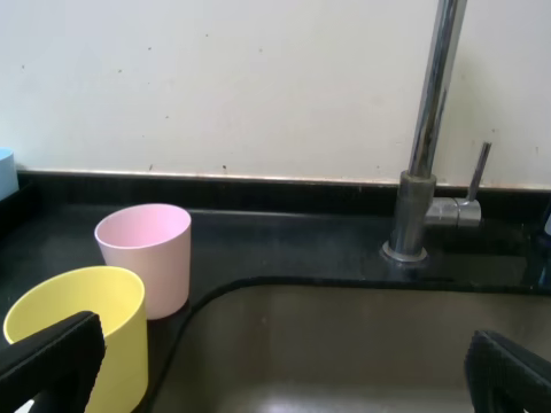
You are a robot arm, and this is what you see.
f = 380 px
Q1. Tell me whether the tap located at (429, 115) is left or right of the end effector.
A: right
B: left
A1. A

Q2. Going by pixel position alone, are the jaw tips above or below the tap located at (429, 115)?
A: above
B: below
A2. B

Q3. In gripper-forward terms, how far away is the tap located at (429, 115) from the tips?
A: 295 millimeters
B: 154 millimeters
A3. A

